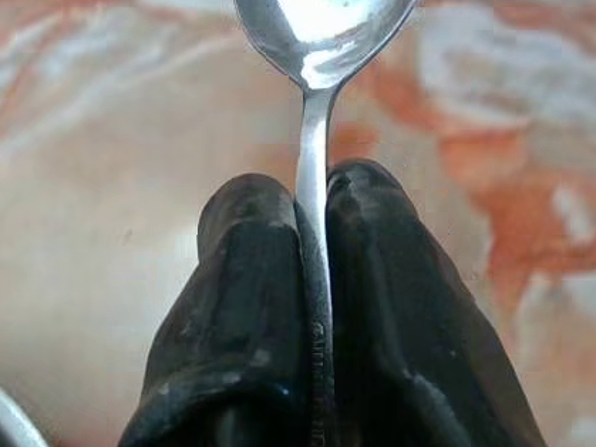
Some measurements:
**i need the depth for the point at (380,147)
Use a full sentence.**
The camera is separated from the point at (380,147) by 22.8 cm.

**How much more distant than the point at (261,22) is the point at (438,40)? Use a full sentence.**
The depth offset of the point at (438,40) relative to the point at (261,22) is 15.2 cm.

**Judging from the image, how far is the point at (528,167) from the point at (47,444)? Use a full sentence.**
Between the point at (528,167) and the point at (47,444), the distance is 18.6 cm.

**The point at (572,94) — depth? Use a full sentence.**
The camera is separated from the point at (572,94) by 24.8 cm.

**How do the point at (47,444) and the point at (528,167) compare, which is closer to the camera? Use a full sentence.**
When the point at (47,444) and the point at (528,167) are compared by distance to the camera, the closer is the point at (47,444).

